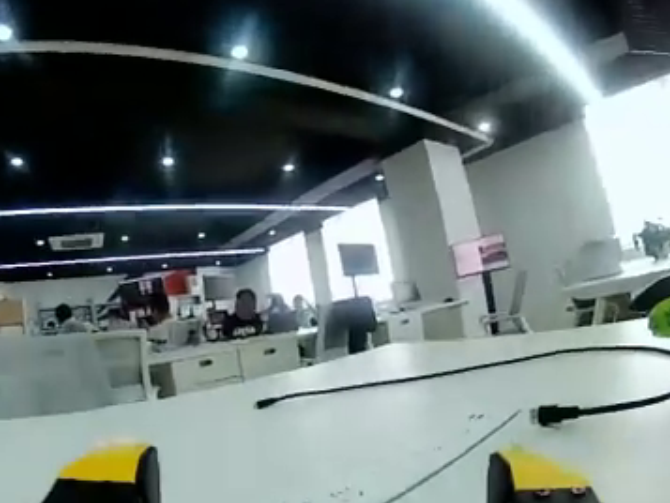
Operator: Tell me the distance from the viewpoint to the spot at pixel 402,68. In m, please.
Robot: 3.27m
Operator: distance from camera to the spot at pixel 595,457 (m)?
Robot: 0.20m
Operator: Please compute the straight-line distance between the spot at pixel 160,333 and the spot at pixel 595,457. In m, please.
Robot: 3.16m
